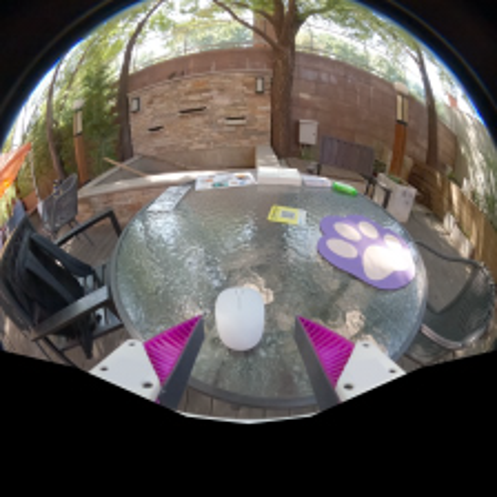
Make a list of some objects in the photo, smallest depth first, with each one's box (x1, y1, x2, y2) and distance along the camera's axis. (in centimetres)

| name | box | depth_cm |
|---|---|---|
| white computer mouse | [215, 286, 264, 351] | 23.0 |
| purple paw-shaped mat | [317, 215, 415, 291] | 37.4 |
| yellow card | [268, 206, 306, 224] | 48.0 |
| green object | [331, 182, 357, 195] | 62.0 |
| white box | [257, 166, 302, 186] | 65.4 |
| black patio chair | [308, 135, 390, 209] | 134.3 |
| white box | [373, 173, 417, 222] | 176.1 |
| white box | [300, 120, 317, 144] | 274.4 |

